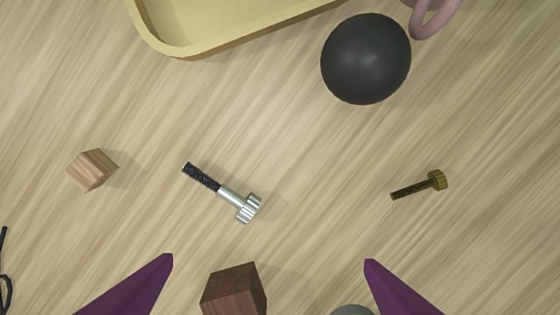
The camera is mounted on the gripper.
d_depth(the bolt at [226, 193], the ball at [366, 59]): 6.4cm
point [412, 98] depth estimate: 26.2cm
which farther the cube at [234, 292] vs point [381, 27]: the cube at [234, 292]
point [513, 165] z-depth: 27.5cm
point [227, 206] range from camera: 27.9cm
point [329, 154] camera range: 27.0cm
point [544, 294] depth from viewpoint: 30.2cm
point [522, 140] distance from viewpoint: 27.0cm
